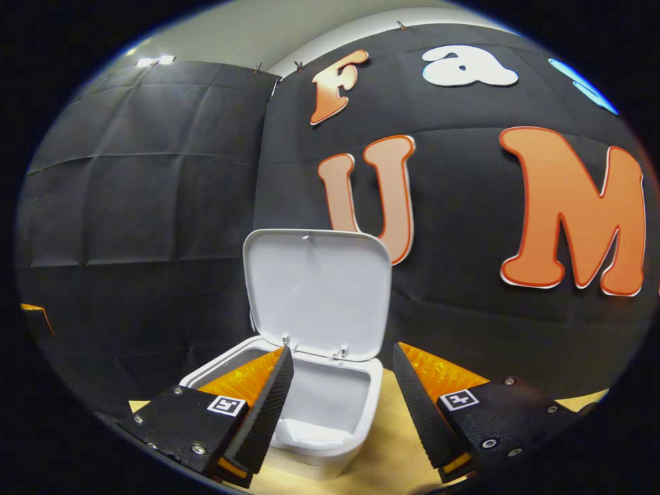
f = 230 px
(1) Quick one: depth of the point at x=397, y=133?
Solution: 43.3 centimeters
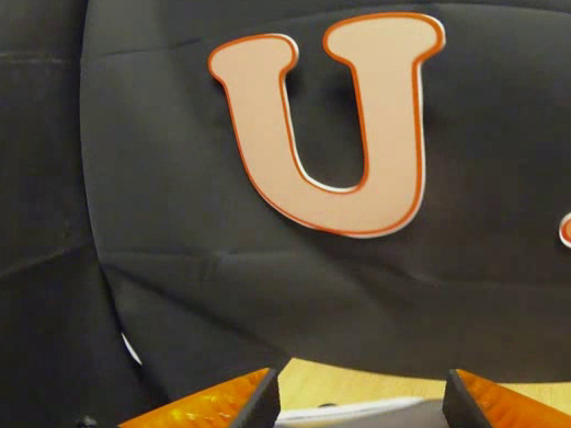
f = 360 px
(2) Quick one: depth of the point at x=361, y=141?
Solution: 42.6 centimeters
